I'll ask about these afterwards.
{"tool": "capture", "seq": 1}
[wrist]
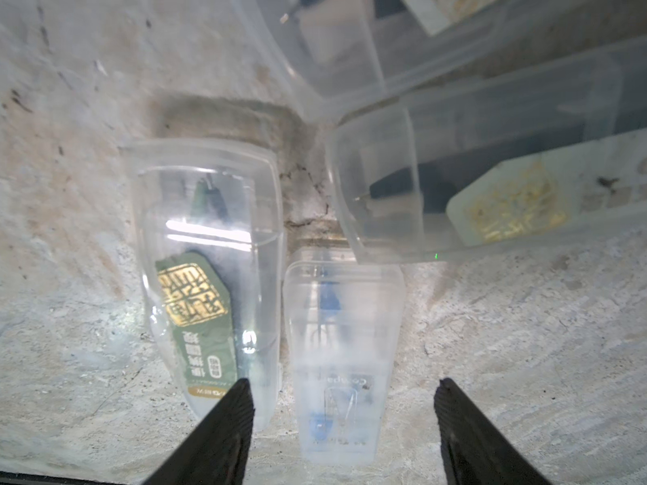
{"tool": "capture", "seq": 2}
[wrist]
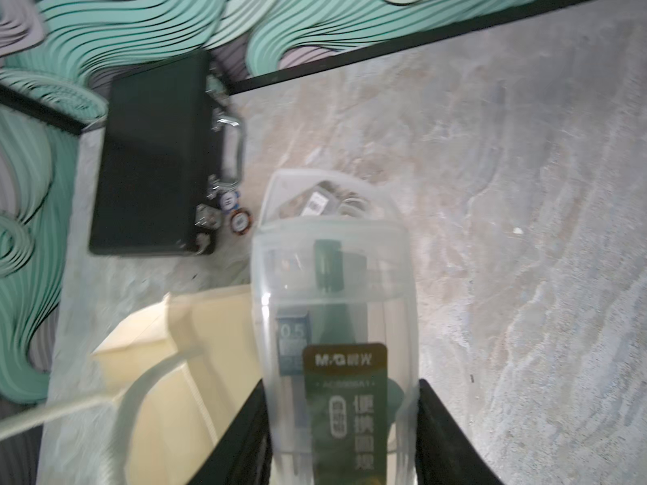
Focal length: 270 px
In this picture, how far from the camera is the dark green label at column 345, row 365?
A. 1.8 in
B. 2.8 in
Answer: B
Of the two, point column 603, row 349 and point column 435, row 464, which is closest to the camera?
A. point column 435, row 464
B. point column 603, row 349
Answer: A
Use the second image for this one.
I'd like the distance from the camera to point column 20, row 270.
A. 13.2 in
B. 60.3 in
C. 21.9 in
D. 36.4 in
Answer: C
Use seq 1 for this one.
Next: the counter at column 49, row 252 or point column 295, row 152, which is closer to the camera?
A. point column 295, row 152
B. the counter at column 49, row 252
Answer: A
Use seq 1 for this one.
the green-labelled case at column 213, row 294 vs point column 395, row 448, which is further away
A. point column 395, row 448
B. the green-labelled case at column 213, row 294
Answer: A
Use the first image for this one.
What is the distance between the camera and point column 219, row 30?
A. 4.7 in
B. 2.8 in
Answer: B
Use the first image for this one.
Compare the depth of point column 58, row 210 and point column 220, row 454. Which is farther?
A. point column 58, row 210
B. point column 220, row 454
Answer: A
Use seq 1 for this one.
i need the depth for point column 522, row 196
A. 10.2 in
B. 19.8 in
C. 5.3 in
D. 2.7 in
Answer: D
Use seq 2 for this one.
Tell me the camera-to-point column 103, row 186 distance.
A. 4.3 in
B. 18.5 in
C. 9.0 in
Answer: B
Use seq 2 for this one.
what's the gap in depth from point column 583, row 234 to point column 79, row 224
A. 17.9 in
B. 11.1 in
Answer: B
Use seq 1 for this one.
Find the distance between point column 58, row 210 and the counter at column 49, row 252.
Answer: 0.8 in.
